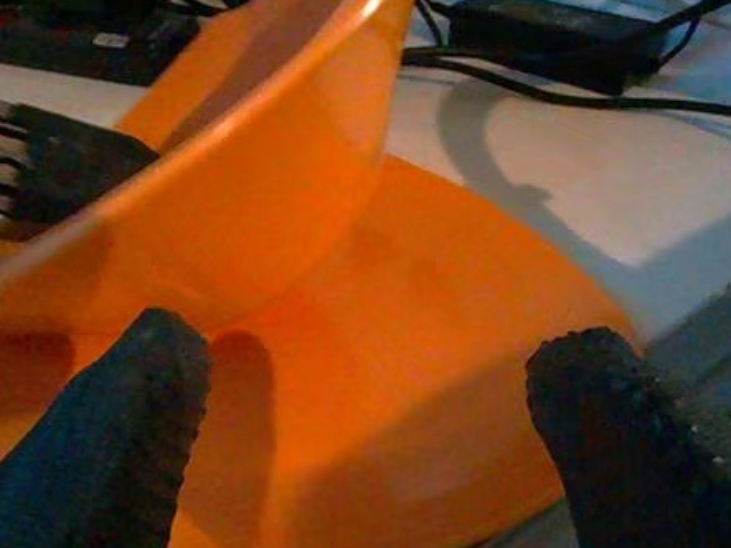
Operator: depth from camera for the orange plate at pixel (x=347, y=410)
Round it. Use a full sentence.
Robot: The camera is separated from the orange plate at pixel (x=347, y=410) by 8 inches.
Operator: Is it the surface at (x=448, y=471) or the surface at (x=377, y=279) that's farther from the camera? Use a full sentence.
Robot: Between the surface at (x=448, y=471) and the surface at (x=377, y=279), the greater distance from the camera belongs to the surface at (x=377, y=279).
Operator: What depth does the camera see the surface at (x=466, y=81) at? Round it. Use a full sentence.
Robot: The depth of the surface at (x=466, y=81) is 17 inches.
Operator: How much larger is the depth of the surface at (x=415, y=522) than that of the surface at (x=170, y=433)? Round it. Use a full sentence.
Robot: The surface at (x=415, y=522) is farther from the camera than the surface at (x=170, y=433) by 3 inches.
